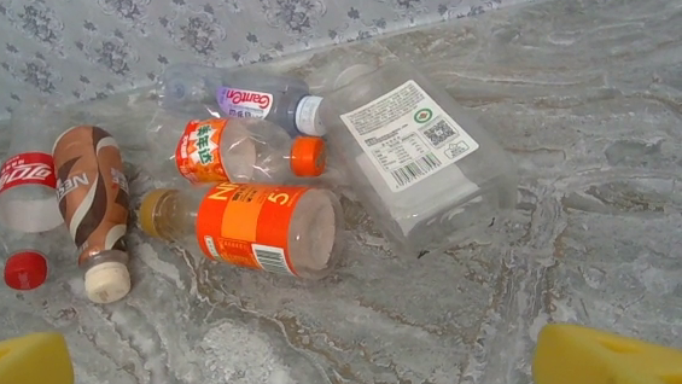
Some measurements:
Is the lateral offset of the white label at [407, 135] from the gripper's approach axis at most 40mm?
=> no
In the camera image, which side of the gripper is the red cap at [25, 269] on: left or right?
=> left
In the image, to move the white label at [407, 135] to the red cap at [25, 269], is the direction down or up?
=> down
